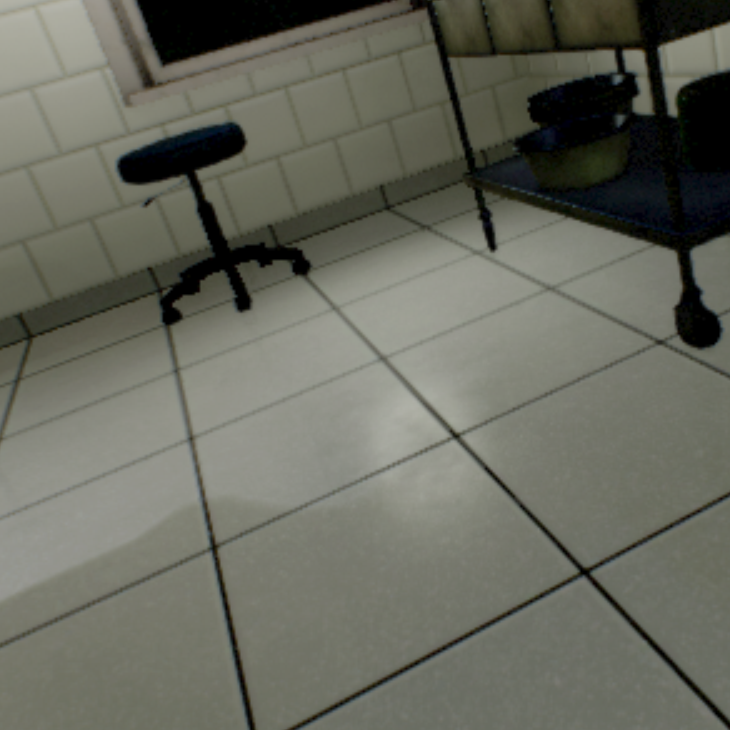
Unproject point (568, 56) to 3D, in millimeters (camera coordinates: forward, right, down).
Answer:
(3061, 825, -1239)

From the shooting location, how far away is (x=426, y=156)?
3465 mm

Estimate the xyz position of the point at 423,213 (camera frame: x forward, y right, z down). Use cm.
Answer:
(323, 26, -62)

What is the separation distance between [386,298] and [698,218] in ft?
3.68

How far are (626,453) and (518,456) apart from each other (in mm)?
201

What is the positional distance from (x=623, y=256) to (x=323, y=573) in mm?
1314

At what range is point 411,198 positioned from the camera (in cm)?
349

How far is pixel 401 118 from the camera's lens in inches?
133

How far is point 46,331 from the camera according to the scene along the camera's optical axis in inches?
129

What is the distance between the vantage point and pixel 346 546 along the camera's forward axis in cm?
141

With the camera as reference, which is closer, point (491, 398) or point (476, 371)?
point (491, 398)

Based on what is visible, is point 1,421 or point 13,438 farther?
point 1,421

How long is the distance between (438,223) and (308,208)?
2.12 feet

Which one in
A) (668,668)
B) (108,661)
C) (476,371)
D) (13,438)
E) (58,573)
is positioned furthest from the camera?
(13,438)

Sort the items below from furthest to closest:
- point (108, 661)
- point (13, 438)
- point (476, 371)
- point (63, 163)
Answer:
point (63, 163) > point (13, 438) > point (476, 371) > point (108, 661)

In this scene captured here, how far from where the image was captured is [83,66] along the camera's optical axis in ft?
9.92

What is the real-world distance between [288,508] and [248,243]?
6.50 feet

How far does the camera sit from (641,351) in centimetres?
167

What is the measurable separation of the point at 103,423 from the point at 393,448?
0.96m

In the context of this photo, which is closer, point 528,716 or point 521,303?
point 528,716

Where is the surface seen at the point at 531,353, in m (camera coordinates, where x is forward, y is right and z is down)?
(1.83, 0.39, -0.03)

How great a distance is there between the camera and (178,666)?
1285 millimetres

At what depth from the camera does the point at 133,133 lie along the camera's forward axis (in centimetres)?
314
